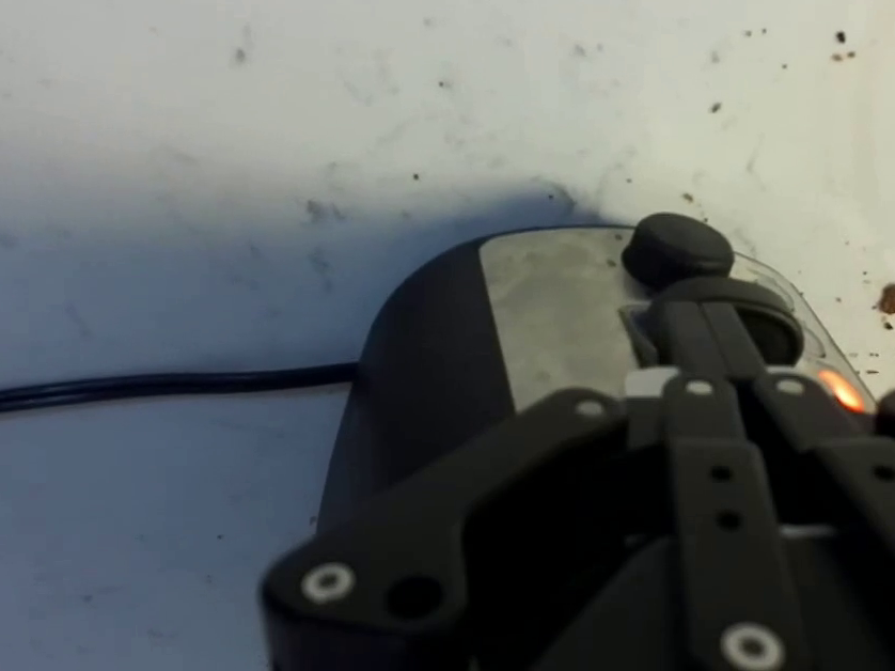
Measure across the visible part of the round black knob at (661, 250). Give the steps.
Real span ≈ 2.9 cm
Endpoints: (622, 260), (725, 236)
Apparent span = sqrt((725 - 622)^2 + (260 - 236)^2) = 106 px
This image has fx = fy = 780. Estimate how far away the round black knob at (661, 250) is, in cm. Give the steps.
Distance from the camera = focal length * real span / apparent span = 780 * 2.9 / 106 = 21.3 cm
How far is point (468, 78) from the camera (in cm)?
20.9
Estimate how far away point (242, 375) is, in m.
0.248
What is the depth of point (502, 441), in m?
0.112
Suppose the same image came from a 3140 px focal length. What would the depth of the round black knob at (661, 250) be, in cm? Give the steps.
Distance from the camera = focal length * real span / apparent span = 3140 * 2.9 / 106 = 85.9 cm
